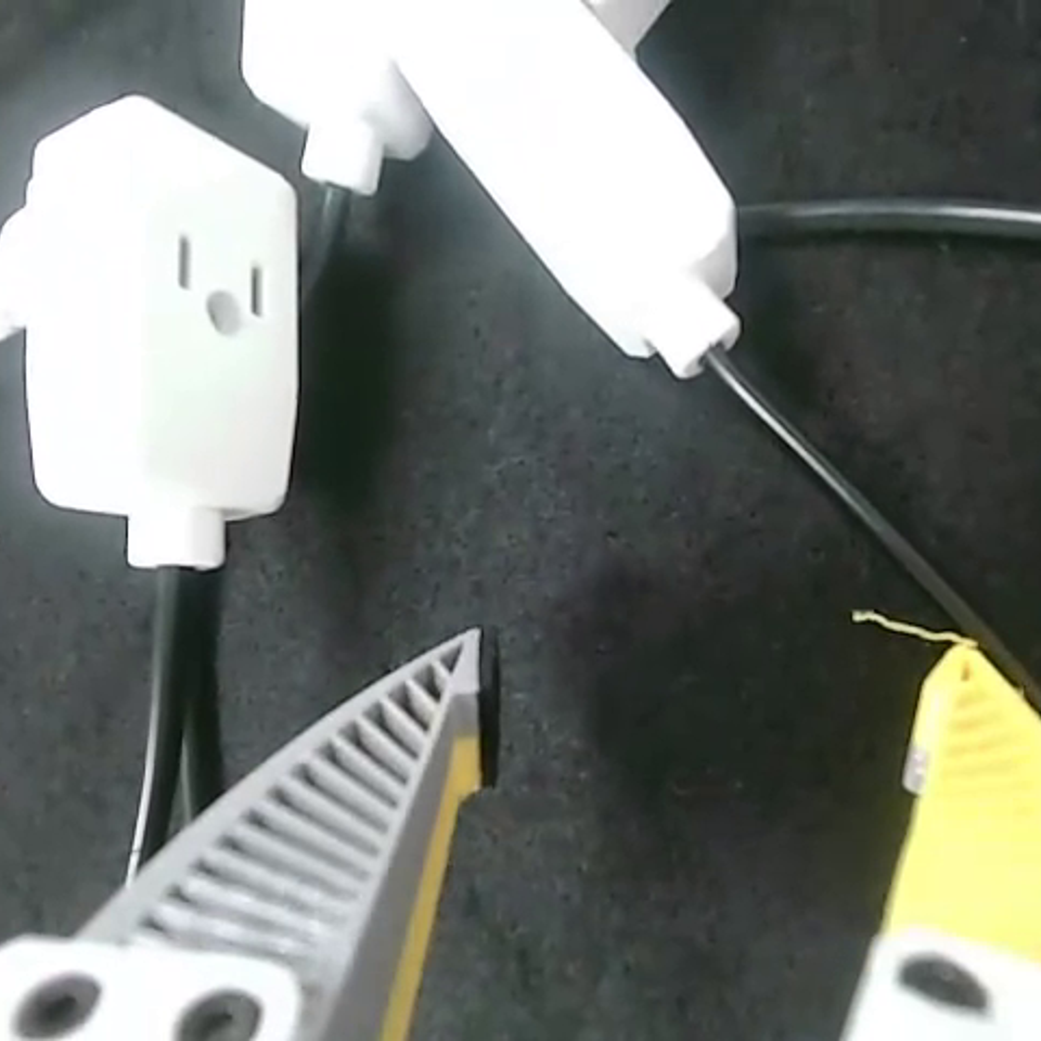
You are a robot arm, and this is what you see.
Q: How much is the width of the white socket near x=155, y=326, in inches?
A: 1.9
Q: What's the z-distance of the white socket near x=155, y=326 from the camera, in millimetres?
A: 119
